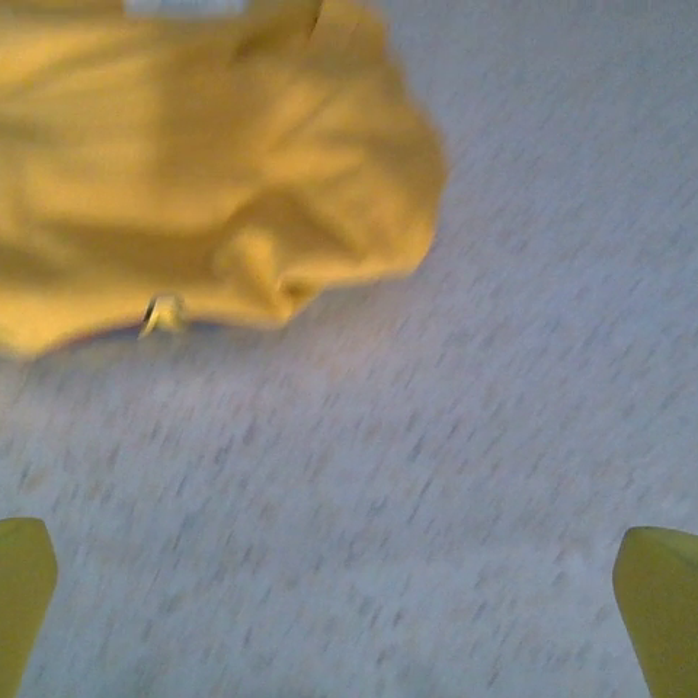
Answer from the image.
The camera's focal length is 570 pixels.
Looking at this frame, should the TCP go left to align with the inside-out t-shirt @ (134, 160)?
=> Yes.
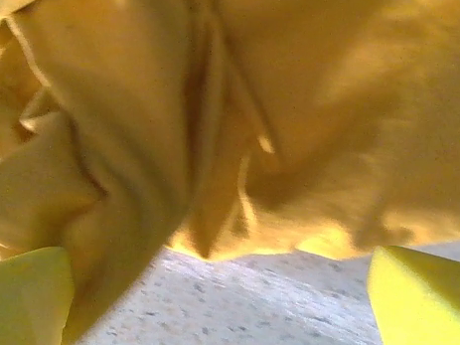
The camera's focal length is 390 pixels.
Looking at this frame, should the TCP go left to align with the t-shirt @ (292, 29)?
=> No.
